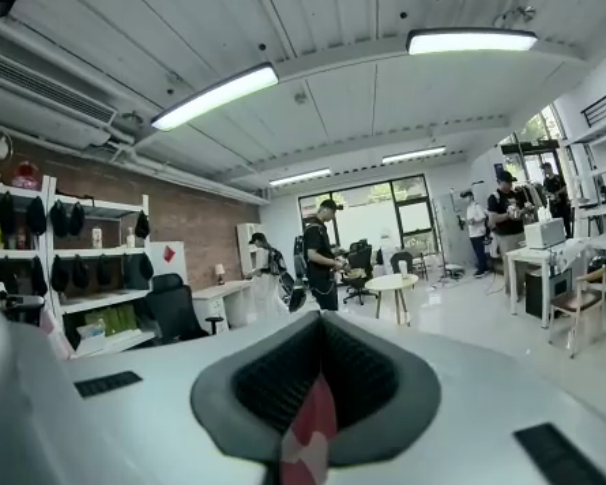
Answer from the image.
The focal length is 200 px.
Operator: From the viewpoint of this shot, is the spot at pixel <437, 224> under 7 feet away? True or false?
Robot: false
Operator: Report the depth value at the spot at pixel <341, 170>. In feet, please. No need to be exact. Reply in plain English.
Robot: 17 feet from the camera.
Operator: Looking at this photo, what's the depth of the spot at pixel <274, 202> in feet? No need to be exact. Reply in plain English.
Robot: Estimated at 18 feet.
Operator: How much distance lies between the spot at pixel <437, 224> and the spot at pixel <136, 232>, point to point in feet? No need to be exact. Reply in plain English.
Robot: About 19 feet apart.
